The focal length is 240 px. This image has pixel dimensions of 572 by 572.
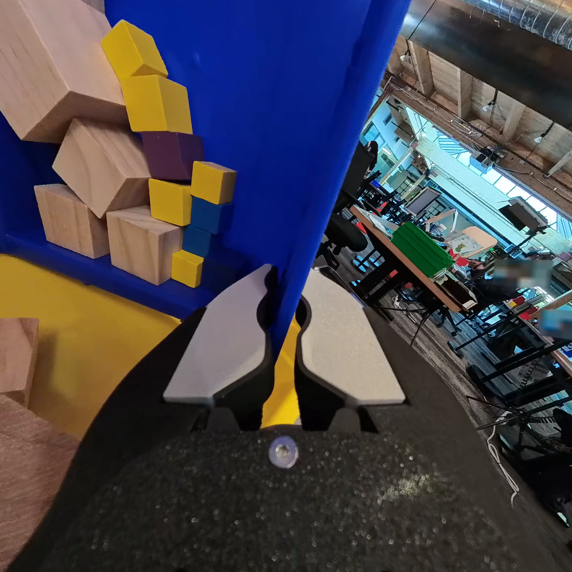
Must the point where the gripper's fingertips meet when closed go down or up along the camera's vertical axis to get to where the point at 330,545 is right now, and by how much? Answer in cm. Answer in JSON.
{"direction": "down", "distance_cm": 5.1}

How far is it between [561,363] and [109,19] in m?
3.456

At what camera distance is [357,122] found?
0.216 ft

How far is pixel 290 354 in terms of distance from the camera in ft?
0.802

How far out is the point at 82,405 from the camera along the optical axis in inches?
5.72

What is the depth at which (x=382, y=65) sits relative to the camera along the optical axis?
6.2 cm

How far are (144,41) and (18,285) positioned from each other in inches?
6.73

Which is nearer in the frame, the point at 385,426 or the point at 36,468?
the point at 385,426

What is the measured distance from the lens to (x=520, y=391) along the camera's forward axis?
2.783 metres

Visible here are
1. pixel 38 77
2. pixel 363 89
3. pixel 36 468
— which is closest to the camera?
pixel 363 89

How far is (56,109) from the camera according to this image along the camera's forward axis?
123 millimetres

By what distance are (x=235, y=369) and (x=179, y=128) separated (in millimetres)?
145

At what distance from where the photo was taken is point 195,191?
5.94 inches

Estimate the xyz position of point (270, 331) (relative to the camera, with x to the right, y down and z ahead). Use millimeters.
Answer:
(-7, 20, 104)

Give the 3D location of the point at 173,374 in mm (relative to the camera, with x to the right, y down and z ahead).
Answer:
(-32, 25, 69)

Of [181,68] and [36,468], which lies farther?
[181,68]

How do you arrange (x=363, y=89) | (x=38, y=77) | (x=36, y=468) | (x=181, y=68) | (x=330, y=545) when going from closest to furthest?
(x=330, y=545)
(x=363, y=89)
(x=36, y=468)
(x=38, y=77)
(x=181, y=68)

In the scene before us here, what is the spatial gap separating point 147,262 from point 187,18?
139 millimetres

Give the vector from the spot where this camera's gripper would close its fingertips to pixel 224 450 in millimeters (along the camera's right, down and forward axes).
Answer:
(-12, 44, -94)

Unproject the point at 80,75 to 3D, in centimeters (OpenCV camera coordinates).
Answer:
(-10.1, -10.3, 11.8)

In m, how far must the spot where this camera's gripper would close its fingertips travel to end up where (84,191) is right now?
0.130

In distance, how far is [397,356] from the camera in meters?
0.075

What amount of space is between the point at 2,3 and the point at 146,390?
184mm

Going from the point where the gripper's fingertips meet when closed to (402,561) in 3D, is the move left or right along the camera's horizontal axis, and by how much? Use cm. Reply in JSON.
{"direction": "right", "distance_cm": 1.9}

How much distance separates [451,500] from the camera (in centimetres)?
4.3

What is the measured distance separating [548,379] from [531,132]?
5.029 metres

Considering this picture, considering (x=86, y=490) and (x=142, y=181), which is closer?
(x=86, y=490)
